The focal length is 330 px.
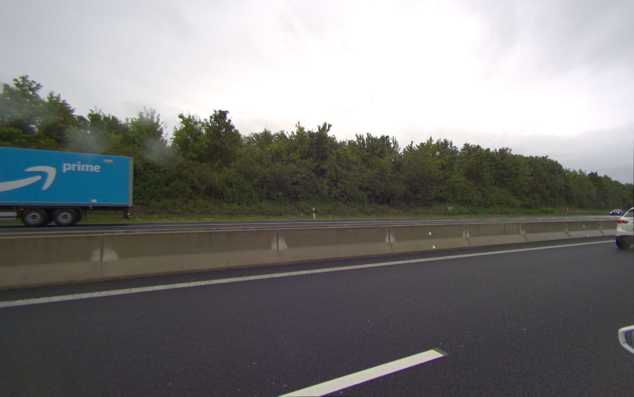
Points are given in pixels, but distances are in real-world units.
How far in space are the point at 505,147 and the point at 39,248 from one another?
257ft

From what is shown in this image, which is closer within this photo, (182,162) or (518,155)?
(182,162)

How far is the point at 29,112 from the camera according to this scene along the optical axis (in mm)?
26852

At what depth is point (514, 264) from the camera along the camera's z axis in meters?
7.85

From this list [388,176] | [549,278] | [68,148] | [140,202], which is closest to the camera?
[549,278]

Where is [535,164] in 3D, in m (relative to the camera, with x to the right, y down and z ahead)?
(47.32, -7.63, 71.32)

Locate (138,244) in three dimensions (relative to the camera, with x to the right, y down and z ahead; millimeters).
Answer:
(-3519, 817, 6313)

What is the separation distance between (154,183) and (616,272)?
2142cm

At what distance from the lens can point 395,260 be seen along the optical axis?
26.7 ft

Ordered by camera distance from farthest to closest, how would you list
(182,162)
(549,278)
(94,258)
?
(182,162) → (549,278) → (94,258)

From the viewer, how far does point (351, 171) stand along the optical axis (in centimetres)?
4037

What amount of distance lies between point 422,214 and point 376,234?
3077cm

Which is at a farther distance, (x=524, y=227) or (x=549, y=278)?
(x=524, y=227)

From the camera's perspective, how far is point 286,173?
34.7 m

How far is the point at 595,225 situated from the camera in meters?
16.6

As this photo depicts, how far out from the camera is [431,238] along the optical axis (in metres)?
10.4

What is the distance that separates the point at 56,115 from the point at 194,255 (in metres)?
27.3

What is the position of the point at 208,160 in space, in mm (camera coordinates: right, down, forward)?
(-10818, -3763, 31738)

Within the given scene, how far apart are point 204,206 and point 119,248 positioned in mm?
23503

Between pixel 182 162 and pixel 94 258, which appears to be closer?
pixel 94 258

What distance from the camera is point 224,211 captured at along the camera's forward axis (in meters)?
29.3

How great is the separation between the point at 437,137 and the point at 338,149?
24900mm

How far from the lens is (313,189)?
36064 millimetres
